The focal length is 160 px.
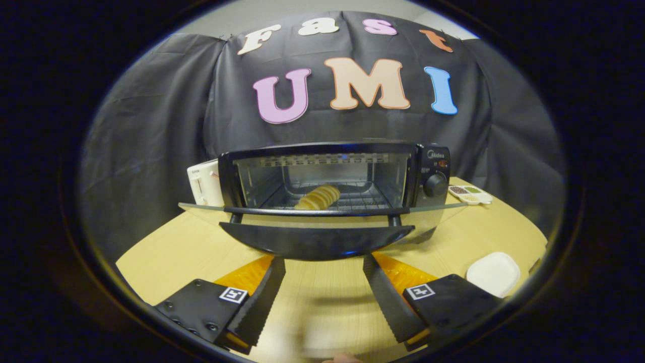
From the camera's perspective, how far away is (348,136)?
2.138 feet

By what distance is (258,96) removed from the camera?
0.621m

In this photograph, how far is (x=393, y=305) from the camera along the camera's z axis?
0.063 m

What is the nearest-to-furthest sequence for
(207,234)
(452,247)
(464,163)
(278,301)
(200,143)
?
1. (278,301)
2. (452,247)
3. (207,234)
4. (464,163)
5. (200,143)

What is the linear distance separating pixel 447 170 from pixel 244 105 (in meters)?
0.859

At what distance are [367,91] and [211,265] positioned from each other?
806 millimetres

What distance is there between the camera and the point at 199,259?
22.9cm

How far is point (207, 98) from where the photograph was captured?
643mm

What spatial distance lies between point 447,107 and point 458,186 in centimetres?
43.4

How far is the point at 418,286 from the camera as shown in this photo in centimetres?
6.4

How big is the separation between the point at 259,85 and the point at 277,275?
2.811 ft

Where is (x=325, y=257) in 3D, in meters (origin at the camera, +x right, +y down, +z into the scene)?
(0.000, 0.042, 0.079)

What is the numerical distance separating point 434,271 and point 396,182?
0.606 ft

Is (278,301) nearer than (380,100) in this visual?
Yes

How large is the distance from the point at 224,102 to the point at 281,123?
0.407 meters

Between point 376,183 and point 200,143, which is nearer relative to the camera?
point 376,183

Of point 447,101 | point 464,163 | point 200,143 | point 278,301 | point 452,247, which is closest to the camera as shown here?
point 278,301

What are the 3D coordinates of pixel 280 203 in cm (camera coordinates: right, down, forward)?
(-9.9, 3.8, 34.6)

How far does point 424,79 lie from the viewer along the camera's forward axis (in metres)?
0.486

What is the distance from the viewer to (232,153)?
199mm

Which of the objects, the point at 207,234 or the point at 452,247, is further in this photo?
the point at 207,234

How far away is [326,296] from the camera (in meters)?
0.176

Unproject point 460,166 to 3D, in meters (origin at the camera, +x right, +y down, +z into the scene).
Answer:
(0.689, -0.127, 0.636)
